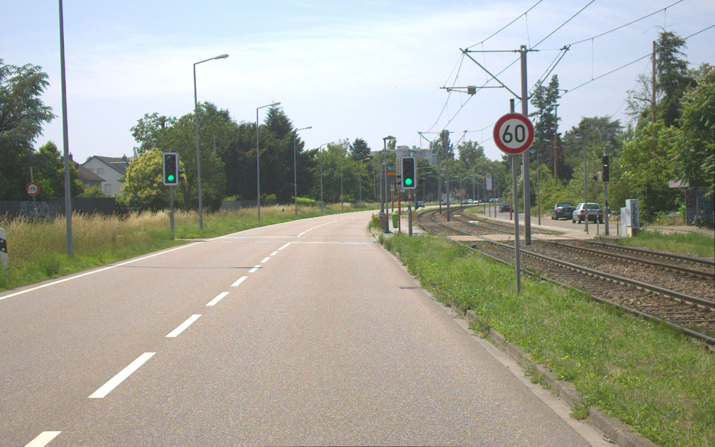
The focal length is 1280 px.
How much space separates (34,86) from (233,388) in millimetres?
67200

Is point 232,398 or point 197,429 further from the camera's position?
point 232,398

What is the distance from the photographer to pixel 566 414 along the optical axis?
8.92 metres

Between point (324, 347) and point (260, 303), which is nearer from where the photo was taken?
point (324, 347)

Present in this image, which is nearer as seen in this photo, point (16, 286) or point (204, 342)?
point (204, 342)

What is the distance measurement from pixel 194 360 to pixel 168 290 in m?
9.47

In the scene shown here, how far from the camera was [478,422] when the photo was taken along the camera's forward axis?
8547mm

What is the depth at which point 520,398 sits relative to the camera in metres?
9.58

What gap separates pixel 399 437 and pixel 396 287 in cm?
1445

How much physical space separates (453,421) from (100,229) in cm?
2949

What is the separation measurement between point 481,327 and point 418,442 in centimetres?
743

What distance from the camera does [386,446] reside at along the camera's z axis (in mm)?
7741

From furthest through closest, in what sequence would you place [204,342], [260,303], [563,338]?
[260,303] → [204,342] → [563,338]

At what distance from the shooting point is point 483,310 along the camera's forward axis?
52.9 ft

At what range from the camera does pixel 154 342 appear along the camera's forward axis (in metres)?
13.4

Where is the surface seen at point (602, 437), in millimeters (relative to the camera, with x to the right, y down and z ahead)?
(1583, 1385, 8154)

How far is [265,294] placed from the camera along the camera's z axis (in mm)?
20251

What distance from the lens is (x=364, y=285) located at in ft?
75.2

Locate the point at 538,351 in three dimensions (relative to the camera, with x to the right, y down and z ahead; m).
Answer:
(1.70, 1.22, 11.85)

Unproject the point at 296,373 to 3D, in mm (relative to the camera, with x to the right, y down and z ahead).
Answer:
(-503, 1320, 11009)

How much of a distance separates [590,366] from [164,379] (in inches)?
138

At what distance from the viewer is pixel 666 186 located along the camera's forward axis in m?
73.3

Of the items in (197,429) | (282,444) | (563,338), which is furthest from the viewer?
(563,338)
